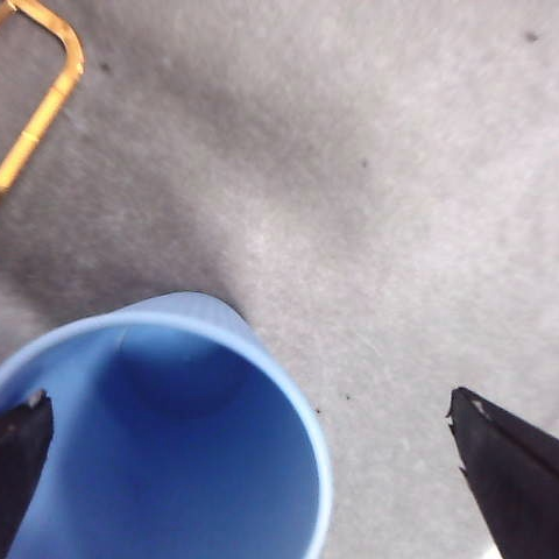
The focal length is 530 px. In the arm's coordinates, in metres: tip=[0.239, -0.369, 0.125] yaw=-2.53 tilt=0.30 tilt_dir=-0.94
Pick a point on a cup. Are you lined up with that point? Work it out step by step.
Cup: at (175, 465)
Spot straight below the gripper: (257, 335)
Offset right in the image ≈ -0.030 m
Offset up in the image ≈ -0.041 m
Image right, in the arm's axes = (cos(yaw), sin(yaw)) = (cos(-2.53), sin(-2.53)) = (-0.819, -0.574)
Image up, in the arm's axes = (-sin(yaw), cos(yaw)) = (0.574, -0.819)
Move = offset right × image right + offset up × image up = -0.030 × (-0.819, -0.574) + (-0.041) × (0.574, -0.819) = (0.001, 0.051) m
Goal = tip + move = (0.239, -0.369) + (0.001, 0.051) = (0.240, -0.318) m
Length of the move = √(0.001² + 0.051²) = 0.051 m
Lined up (within 0.02 m)? 0.051 ≥ 0.02, so no
